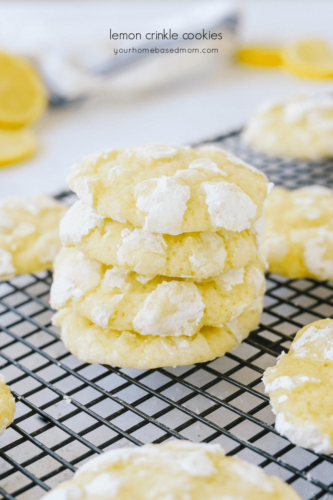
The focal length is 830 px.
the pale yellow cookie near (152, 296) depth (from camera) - 28 cm
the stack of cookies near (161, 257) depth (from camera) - 28 cm
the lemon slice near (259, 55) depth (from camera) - 68 cm
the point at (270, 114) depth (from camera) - 49 cm
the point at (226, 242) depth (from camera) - 29 cm
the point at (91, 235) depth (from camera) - 29 cm
